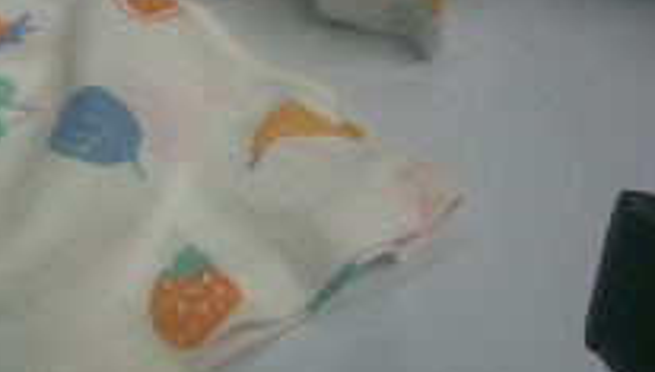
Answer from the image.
1. the spot at pixel (389, 236) or the spot at pixel (373, 74) nearer to camera
The spot at pixel (389, 236)
2. For this image, determine the depth of the spot at pixel (93, 325).
151 mm
3. Would you say the spot at pixel (275, 329) is behind the spot at pixel (631, 138), depth-wise, from the camera's view? True or false?
False
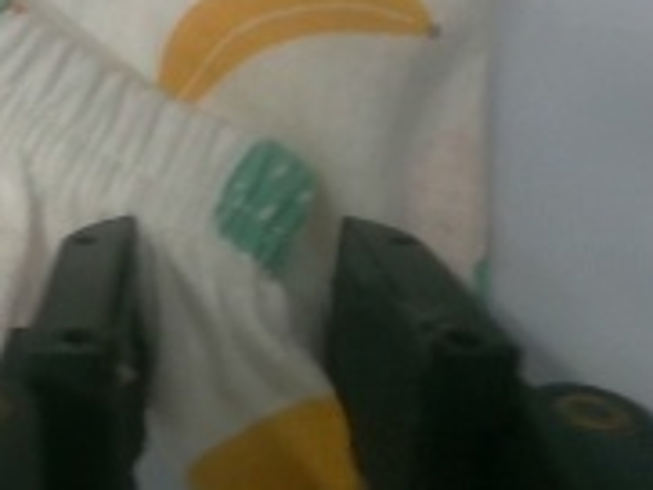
4. the spot at pixel (405, 5) or the spot at pixel (633, 279) nearer to camera
The spot at pixel (405, 5)
5. For this image, determine the depth of the spot at pixel (283, 70).
95 mm
6. Would you say the spot at pixel (506, 99) is behind the spot at pixel (153, 138), depth-wise, from the camera's view? True or false?
True
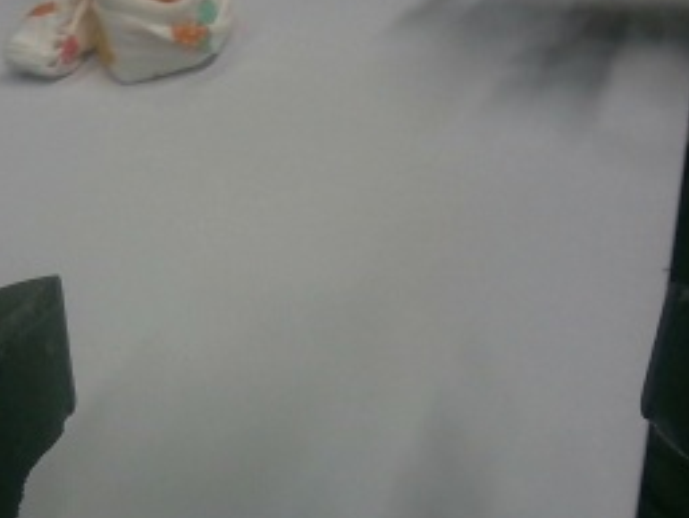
7. the spot at pixel (344, 492) or the spot at pixel (290, 350) nearer to camera
The spot at pixel (344, 492)
8. For this image, determine the depth of the spot at pixel (1, 411).
67 mm
9. Would you say the spot at pixel (502, 197) is behind the spot at pixel (202, 264), depth-wise, from the camera's view? True or false?
True
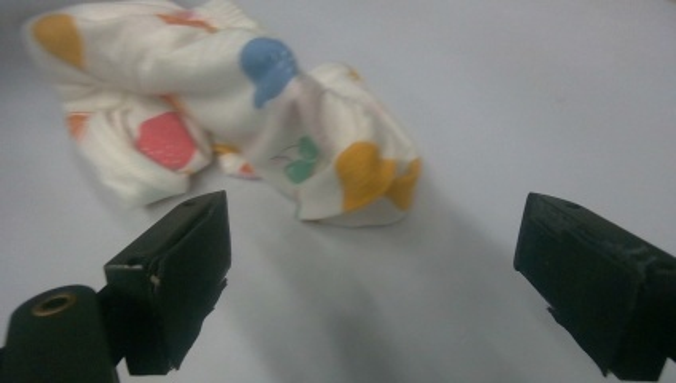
10. the spot at pixel (185, 244) or the spot at pixel (311, 230) nearer to camera
The spot at pixel (185, 244)
11. For this image, determine the depth of the spot at pixel (69, 153).
198 mm
12. Would you say the spot at pixel (190, 297) is behind the spot at pixel (133, 138), depth-wise, from the camera's view? True or false?
False
